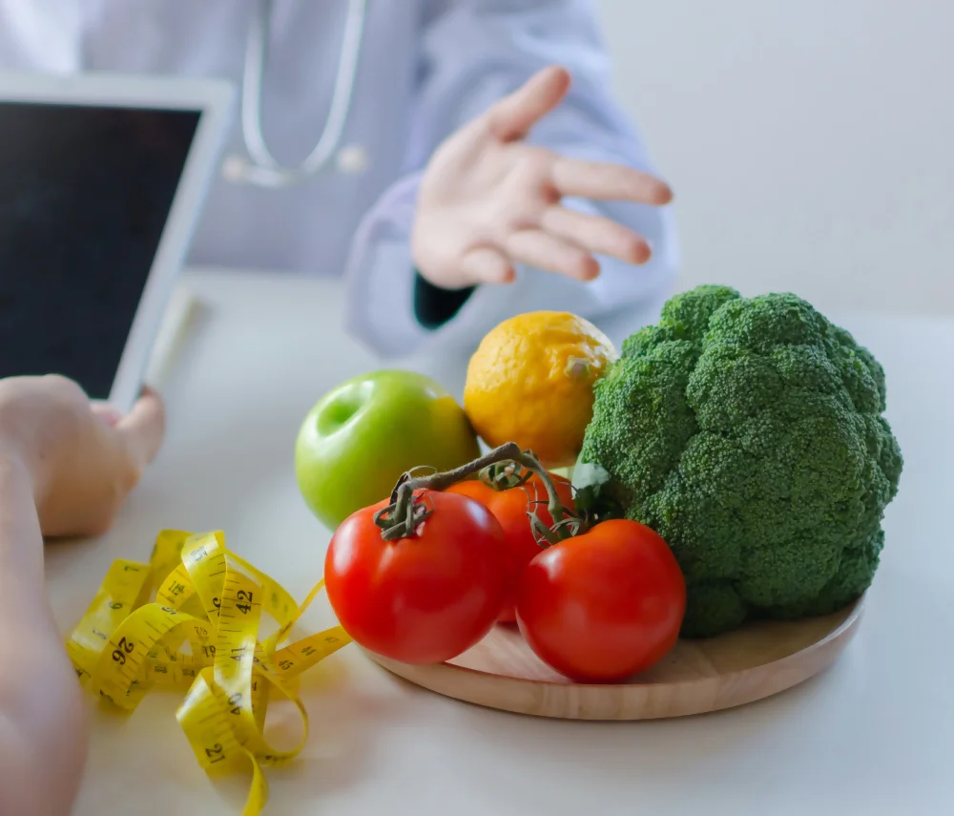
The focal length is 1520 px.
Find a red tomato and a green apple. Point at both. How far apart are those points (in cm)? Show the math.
Red tomato: at (420, 580), depth: about 57.9 cm
Green apple: at (377, 441), depth: about 68.1 cm
Offset in the image plane: about 5.6 cm
Depth offset = 68.1 - 57.9 = 10.2 cm
Straight-line distance = sqrt(offset in the image plane^2 + depth offset^2) = sqrt(5.6^2 + 10.2^2) = 11.6 cm
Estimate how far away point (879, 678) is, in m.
0.625
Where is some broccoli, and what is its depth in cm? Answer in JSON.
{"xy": [751, 452], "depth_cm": 61.0}
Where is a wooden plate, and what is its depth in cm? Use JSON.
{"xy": [652, 689], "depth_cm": 58.5}
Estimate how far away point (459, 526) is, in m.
0.588
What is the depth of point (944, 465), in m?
0.830
